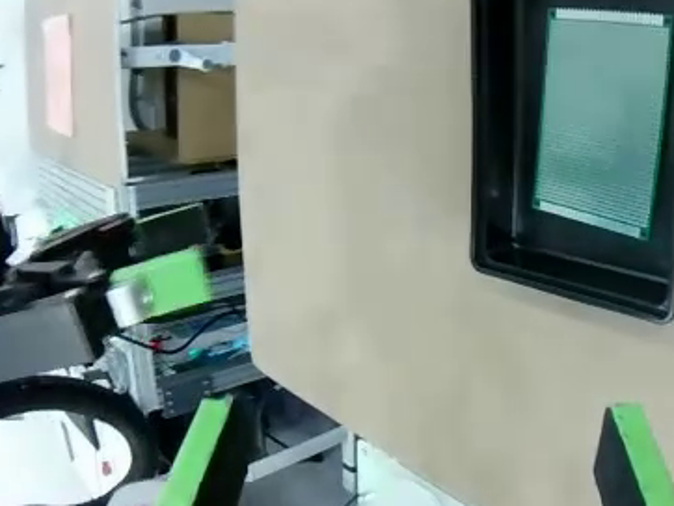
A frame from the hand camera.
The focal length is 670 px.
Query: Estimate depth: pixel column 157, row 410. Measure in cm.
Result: Pixel column 157, row 410 sits about 169.5cm away.
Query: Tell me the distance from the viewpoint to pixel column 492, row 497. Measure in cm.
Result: Roughly 46.5cm from the viewpoint.
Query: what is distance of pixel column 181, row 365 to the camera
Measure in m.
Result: Estimated at 1.835m.
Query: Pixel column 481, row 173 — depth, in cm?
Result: Approximately 38.5cm.
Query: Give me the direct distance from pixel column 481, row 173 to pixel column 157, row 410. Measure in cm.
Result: About 149.9cm.
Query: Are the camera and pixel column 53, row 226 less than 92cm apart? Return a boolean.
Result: False
